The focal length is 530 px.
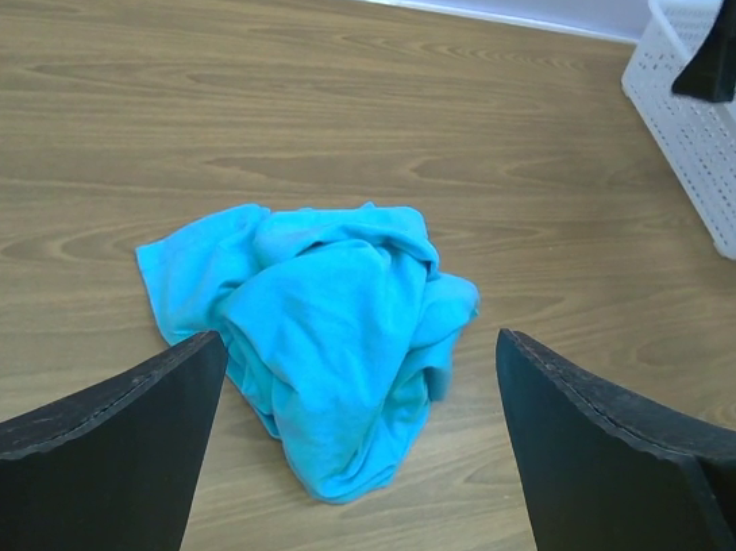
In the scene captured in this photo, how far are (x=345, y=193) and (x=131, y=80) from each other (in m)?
0.205

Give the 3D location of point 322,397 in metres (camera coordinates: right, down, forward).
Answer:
(-0.027, 0.072, 0.310)

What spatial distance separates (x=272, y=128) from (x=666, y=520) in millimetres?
461

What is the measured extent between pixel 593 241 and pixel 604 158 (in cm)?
12.8

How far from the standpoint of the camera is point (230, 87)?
1.590 feet

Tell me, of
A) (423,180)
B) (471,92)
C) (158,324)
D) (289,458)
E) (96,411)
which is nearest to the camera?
(96,411)

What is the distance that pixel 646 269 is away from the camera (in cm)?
54.6

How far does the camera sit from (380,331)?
1.025 ft

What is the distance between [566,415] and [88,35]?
0.515 metres

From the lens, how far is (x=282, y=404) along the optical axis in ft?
1.049

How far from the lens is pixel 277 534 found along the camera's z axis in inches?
13.12

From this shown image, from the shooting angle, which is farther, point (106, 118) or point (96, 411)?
point (106, 118)

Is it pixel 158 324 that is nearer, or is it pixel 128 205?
pixel 158 324

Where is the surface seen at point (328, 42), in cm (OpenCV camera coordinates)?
(-4.0, -24.2, 55.1)

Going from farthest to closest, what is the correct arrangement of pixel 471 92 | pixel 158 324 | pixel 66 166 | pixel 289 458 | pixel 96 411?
pixel 471 92 → pixel 66 166 → pixel 158 324 → pixel 289 458 → pixel 96 411

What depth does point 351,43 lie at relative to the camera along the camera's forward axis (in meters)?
0.561

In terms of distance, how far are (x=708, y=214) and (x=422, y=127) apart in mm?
346

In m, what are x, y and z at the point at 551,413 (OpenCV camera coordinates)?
(0.037, 0.028, 0.105)

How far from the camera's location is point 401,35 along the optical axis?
1.945 ft

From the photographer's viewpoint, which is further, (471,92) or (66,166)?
(471,92)

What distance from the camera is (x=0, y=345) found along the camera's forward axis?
13.19 inches

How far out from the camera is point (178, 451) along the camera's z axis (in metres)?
0.119

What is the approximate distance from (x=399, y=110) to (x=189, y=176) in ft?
0.735
